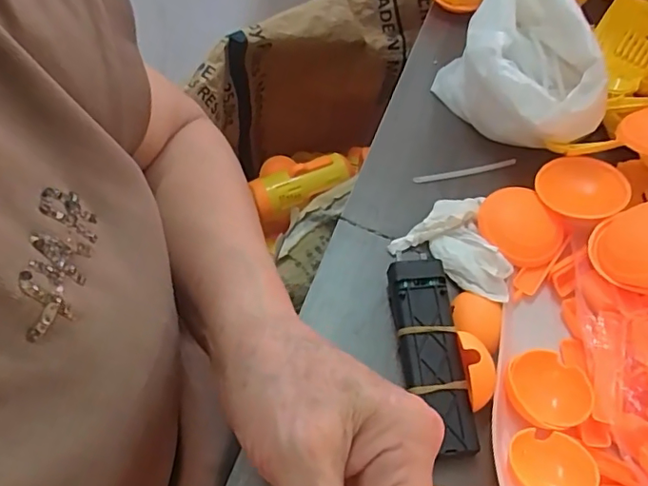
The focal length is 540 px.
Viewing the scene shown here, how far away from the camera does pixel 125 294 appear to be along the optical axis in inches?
7.82

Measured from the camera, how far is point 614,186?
333 millimetres

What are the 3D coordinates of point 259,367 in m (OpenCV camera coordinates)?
(-0.021, 0.042, 0.180)

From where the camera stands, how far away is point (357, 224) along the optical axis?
0.357 m

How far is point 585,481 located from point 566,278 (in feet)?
0.405

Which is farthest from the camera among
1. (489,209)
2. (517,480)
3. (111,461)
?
(489,209)

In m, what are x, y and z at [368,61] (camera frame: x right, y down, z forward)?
(0.062, -0.247, 0.737)

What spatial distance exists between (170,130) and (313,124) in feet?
1.761

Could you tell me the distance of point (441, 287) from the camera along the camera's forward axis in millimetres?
308

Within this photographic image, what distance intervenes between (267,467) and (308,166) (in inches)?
22.50

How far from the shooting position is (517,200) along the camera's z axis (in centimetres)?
34.0

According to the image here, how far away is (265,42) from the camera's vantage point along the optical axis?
0.653 m

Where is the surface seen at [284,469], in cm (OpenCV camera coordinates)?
(-1.2, 6.8, 16.0)

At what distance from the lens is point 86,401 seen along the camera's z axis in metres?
0.176

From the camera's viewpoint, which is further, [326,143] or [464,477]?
[326,143]

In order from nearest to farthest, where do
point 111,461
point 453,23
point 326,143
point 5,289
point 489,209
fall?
point 5,289 → point 111,461 → point 489,209 → point 453,23 → point 326,143

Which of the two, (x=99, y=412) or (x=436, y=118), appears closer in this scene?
(x=99, y=412)

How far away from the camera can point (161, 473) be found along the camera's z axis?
0.210m

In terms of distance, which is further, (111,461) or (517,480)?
(517,480)

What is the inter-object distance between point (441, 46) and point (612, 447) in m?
0.327

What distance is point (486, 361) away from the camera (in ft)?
0.915

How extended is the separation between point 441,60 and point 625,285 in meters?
0.239

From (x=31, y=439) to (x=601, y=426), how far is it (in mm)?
262
